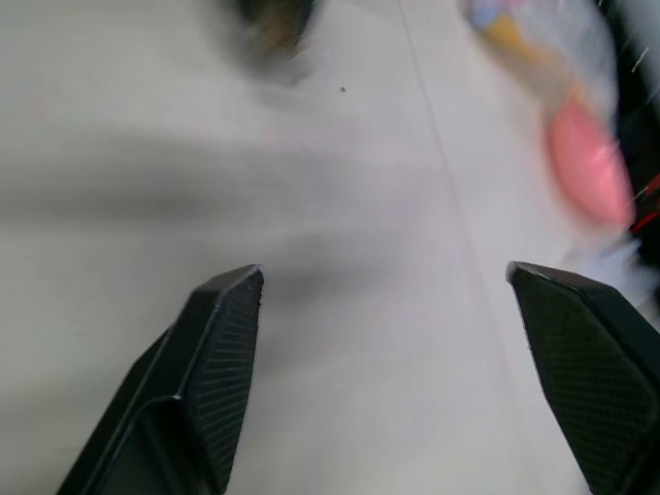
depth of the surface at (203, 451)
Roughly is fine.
Around 6 cm.
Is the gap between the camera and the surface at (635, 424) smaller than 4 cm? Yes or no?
No.
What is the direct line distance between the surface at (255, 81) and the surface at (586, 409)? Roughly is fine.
Somewhere around 20 cm.
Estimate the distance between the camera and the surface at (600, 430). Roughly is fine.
Close to 7 cm.
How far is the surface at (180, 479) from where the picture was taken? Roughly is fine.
6 cm from the camera.
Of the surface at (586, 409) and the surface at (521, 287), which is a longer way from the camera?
Probably the surface at (521, 287).
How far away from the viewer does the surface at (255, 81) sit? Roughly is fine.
It's roughly 21 cm from the lens.
